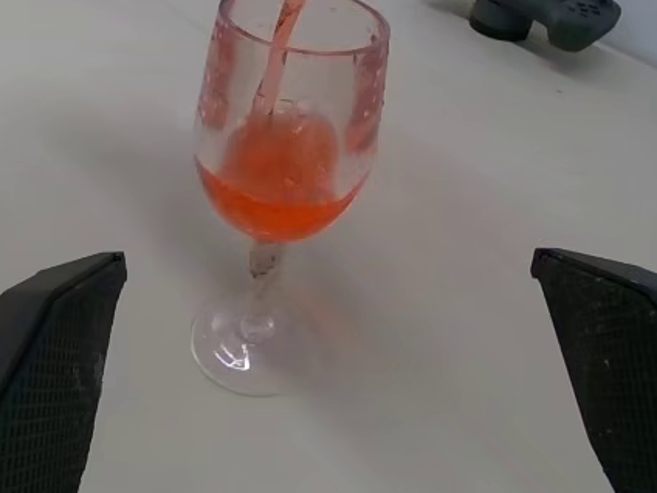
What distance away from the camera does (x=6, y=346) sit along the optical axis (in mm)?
65

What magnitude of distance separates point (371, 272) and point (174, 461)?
15.6 centimetres

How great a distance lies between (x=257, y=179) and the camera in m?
0.208

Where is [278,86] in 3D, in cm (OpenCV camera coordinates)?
(-1.6, -5.0, 18.9)

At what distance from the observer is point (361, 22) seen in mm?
213

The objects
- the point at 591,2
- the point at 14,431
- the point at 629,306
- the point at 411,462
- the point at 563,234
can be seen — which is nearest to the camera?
the point at 14,431

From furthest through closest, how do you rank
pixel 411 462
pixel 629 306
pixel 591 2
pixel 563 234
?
pixel 591 2, pixel 563 234, pixel 411 462, pixel 629 306

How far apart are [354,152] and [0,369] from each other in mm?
167

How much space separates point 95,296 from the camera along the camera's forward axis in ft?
0.281

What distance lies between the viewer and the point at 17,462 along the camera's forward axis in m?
0.062

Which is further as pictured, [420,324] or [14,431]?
[420,324]

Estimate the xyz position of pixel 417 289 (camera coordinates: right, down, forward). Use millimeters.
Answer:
(50, 24, 354)

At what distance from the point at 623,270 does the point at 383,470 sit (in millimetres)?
204

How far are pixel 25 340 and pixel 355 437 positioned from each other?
230 mm

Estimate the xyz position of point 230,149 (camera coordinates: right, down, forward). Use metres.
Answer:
(-0.034, -0.033, 0.205)

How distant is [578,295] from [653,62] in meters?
0.663

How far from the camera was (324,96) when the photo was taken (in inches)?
7.64

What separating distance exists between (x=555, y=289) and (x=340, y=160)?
12.1cm

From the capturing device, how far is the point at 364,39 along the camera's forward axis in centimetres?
21.3

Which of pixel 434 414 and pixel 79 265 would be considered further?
pixel 434 414

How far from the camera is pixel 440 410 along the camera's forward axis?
0.976ft

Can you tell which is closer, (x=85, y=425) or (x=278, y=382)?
(x=85, y=425)

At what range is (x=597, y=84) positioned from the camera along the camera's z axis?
603 millimetres
